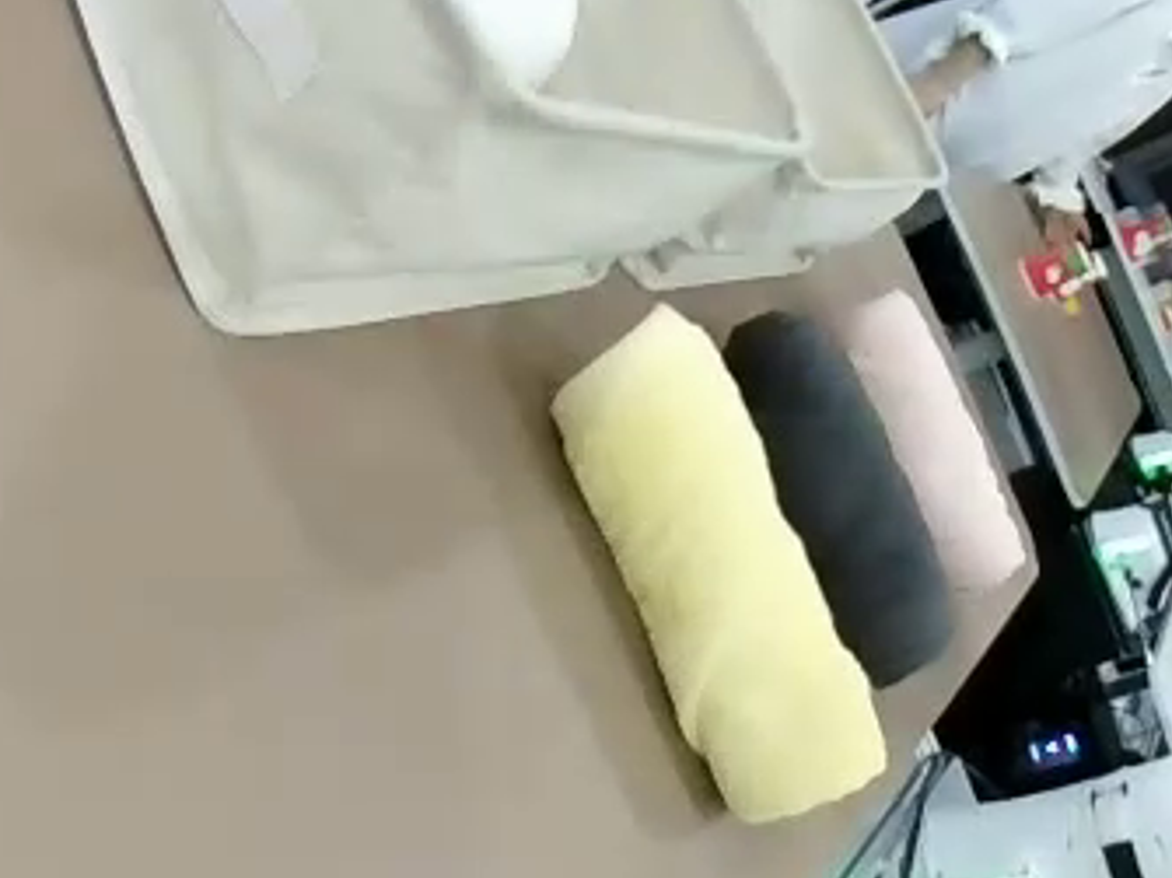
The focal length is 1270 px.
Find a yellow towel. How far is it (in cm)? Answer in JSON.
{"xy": [662, 445], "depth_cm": 52.4}
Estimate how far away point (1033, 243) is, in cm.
226.5
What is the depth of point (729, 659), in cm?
52.6
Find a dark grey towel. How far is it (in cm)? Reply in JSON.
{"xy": [848, 498], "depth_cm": 65.9}
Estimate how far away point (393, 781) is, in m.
0.412
